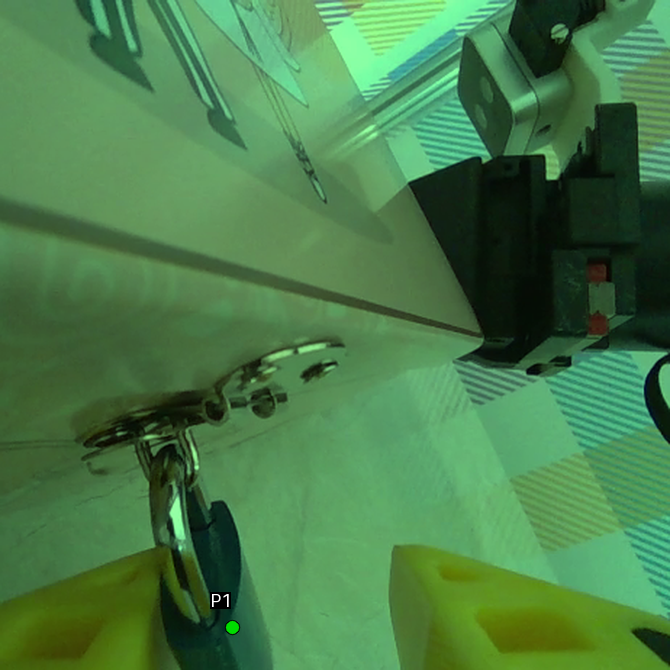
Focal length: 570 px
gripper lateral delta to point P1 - 0.7 centimetres to the left.
